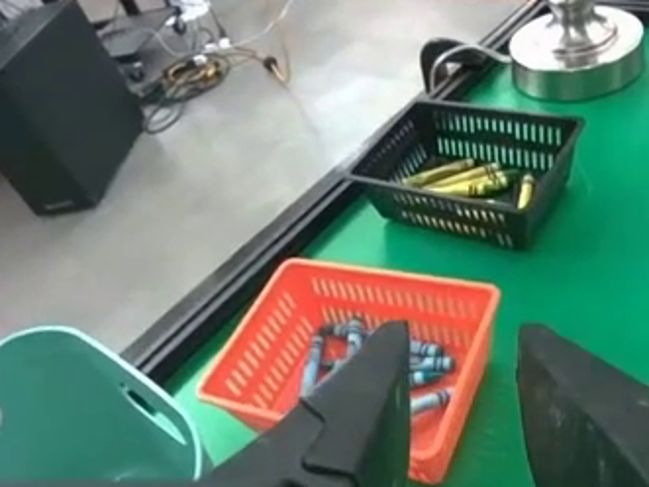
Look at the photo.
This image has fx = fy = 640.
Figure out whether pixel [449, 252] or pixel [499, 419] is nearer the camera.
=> pixel [499, 419]
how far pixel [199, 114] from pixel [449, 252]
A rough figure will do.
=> 245 cm
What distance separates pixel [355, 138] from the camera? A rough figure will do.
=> 226 cm
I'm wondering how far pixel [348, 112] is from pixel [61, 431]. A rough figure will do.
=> 212 cm
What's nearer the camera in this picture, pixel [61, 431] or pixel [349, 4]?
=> pixel [61, 431]
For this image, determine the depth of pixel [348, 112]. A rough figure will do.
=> 241 cm
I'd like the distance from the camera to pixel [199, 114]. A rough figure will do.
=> 278 cm
